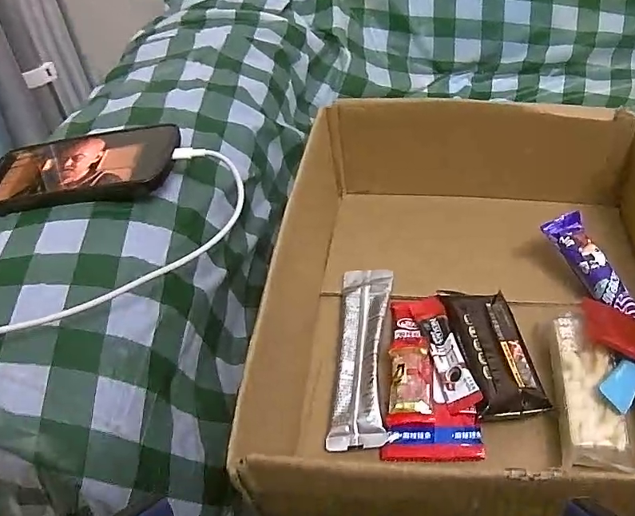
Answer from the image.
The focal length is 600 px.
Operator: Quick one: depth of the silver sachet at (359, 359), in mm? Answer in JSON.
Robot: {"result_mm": 411}
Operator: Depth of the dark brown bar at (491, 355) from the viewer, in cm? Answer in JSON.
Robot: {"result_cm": 38.9}
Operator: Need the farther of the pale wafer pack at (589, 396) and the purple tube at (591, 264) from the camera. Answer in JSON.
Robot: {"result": "purple tube"}
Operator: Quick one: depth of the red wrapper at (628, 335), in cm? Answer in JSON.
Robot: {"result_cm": 36.8}
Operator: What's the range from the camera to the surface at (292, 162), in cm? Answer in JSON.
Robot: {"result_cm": 59.7}
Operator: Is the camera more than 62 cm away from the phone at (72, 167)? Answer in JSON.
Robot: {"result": false}
